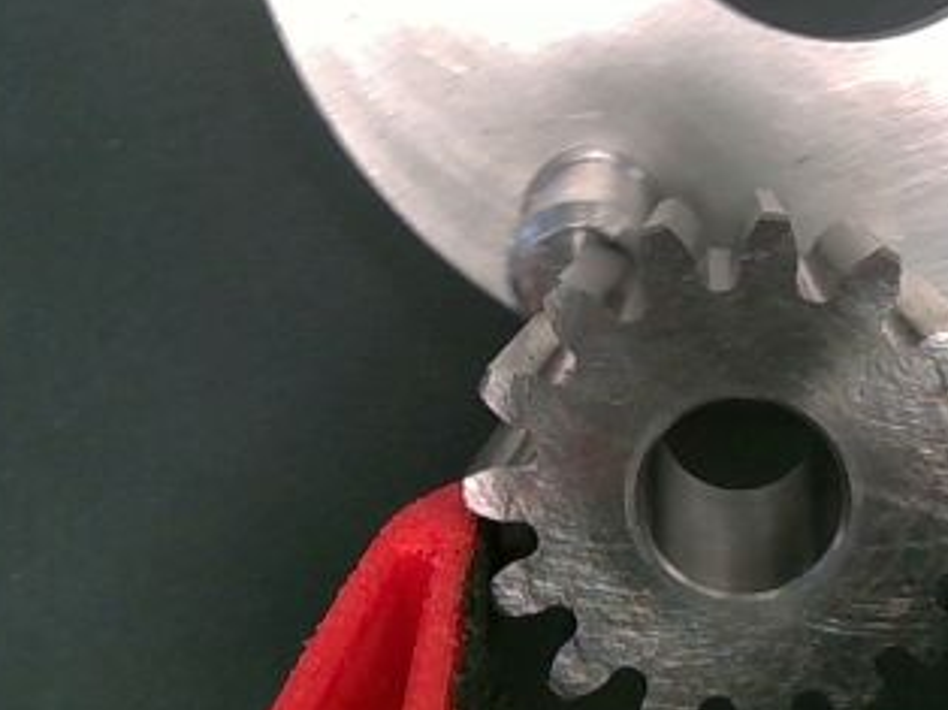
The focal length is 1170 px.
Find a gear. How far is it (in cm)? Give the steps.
Pixel: (750, 596)
Endpoints: (564, 693), (903, 280)
Size in pixels = sqrt((903 - 564)^2 + (693 - 280)^2) = 534 px
Actual size ≈ 4.0 cm
Distance from the camera = focal length * actual size / size in pixels = 1170 * 4.0 / 534 = 8.8 cm
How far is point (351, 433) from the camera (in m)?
0.148
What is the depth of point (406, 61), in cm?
12.9
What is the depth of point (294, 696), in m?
0.071
